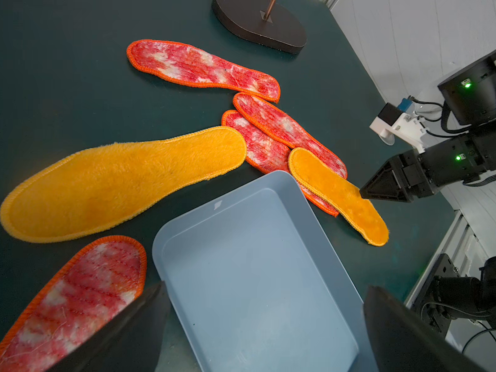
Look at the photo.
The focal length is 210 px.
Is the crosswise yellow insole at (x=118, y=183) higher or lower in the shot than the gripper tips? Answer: higher
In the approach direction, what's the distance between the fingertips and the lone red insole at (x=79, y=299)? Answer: 49 millimeters
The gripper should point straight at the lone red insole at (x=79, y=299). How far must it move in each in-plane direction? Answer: left by 155 millimeters; down by 72 millimeters
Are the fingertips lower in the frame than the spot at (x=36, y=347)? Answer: no
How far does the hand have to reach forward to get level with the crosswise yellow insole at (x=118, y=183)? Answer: 127 millimeters
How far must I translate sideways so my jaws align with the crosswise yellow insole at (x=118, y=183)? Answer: left by 153 millimeters
